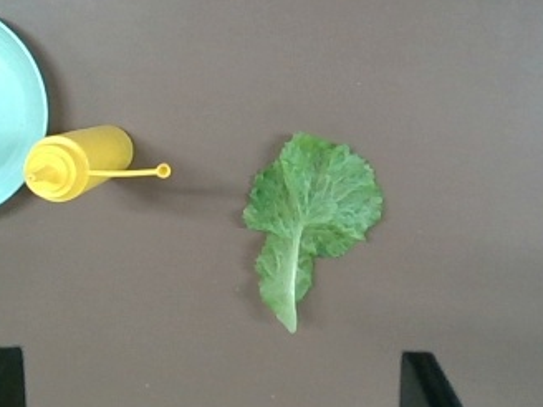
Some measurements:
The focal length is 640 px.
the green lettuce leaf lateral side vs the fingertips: Right.
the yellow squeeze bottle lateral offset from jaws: 12.1 cm left.
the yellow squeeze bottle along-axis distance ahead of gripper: 28.6 cm.
